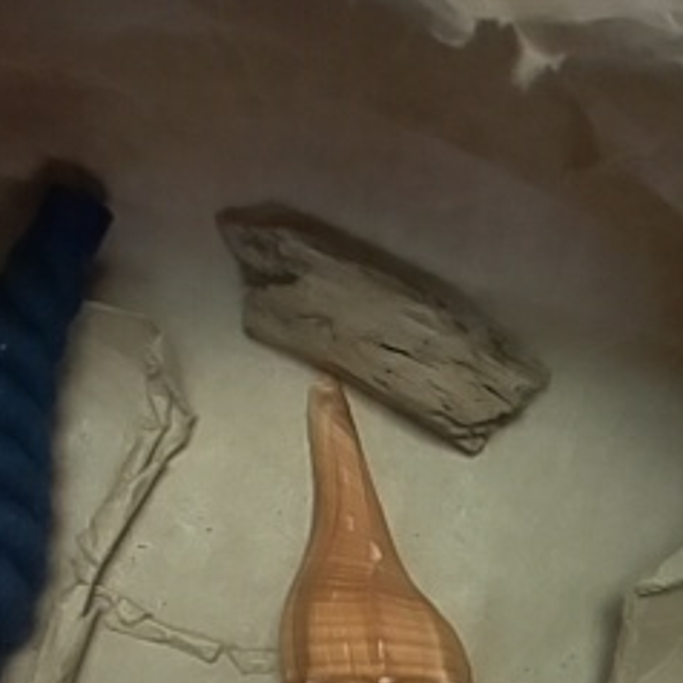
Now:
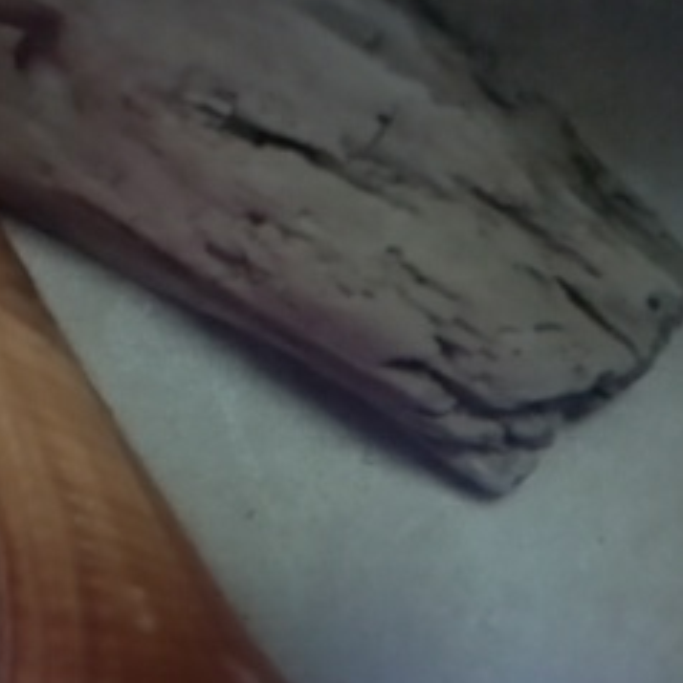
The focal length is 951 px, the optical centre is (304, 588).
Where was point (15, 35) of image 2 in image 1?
[317, 320]
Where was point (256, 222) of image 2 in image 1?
[388, 372]
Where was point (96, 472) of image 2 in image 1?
[329, 455]
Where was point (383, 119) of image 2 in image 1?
[425, 341]
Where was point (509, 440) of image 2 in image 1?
[474, 434]
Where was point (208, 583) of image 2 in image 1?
[366, 494]
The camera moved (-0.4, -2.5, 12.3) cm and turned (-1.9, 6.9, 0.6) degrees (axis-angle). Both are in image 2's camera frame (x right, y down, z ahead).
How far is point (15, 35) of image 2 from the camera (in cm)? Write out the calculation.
In image 1: (317, 320)
Lens distortion: too large to triangulate
Depth by eye ~ 5.5 cm
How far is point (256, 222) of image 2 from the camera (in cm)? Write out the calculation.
In image 1: (388, 372)
Lens distortion: small
Corrected for the turn = (388, 372) rotated by (1.9, -6.9, -0.6) degrees = (271, 339)
Disparity in y = 339 - 222 = 117 px
Pixels from centre = 339 - 588 = -249 px
Depth = (focal length * move down - pixels from centre * move ahead) / disparity = (951 * (-2.5) - (-249) * 12.3) / 117 = (-2377.5 - (-3062.7)) / 117 = 685.2 / 117 = 5.9 cm
